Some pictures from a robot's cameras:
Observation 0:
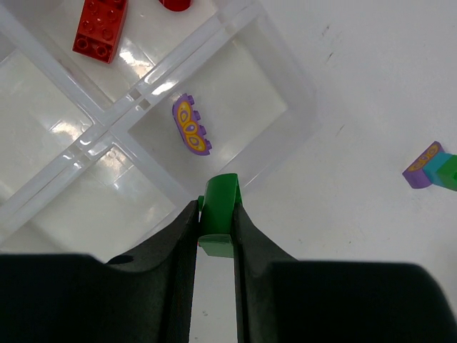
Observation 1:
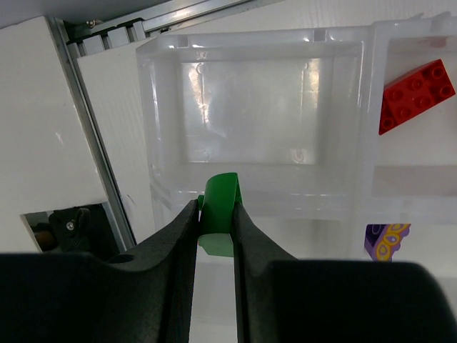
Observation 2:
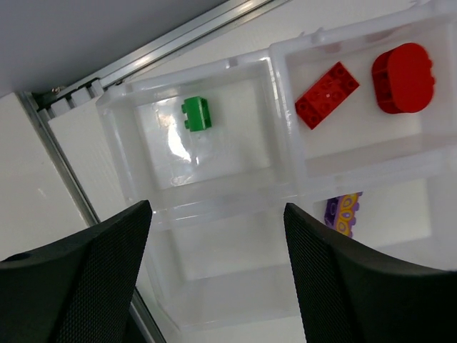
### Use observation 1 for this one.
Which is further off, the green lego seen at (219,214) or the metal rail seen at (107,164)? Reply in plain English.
Looks like the metal rail.

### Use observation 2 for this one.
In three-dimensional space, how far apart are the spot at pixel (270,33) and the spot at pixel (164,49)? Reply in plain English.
Best guess: 11.9 centimeters.

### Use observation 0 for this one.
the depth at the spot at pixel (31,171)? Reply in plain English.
The depth is 28.4 centimeters.

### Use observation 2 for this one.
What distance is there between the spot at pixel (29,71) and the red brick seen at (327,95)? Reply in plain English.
approx 29.8 centimeters

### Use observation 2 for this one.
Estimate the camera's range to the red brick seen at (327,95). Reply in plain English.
Estimated at 27.2 centimeters.

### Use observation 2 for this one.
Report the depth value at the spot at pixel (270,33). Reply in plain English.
I'd estimate 28.9 centimeters.

